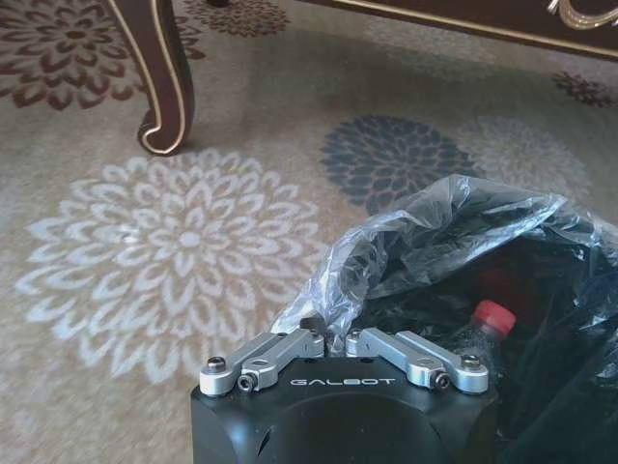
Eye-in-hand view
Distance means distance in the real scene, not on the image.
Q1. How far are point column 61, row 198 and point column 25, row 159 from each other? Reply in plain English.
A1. Around 115 mm, point to point.

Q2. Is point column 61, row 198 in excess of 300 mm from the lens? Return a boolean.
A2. True

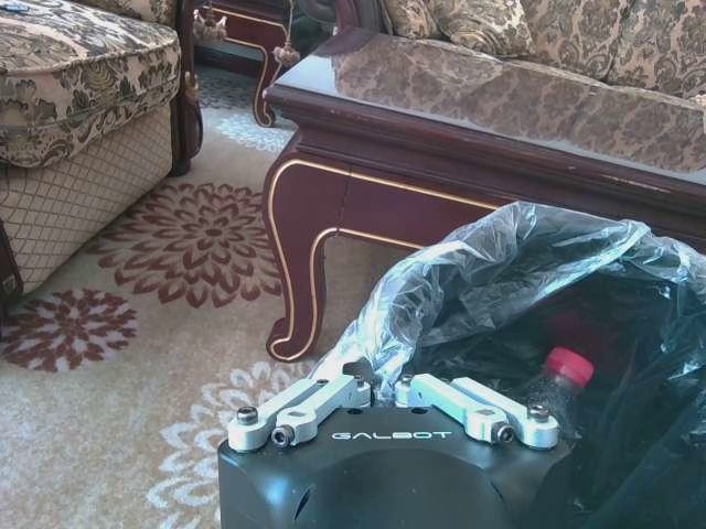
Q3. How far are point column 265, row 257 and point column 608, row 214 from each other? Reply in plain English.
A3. Around 765 mm, point to point.

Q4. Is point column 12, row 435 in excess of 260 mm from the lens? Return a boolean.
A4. True

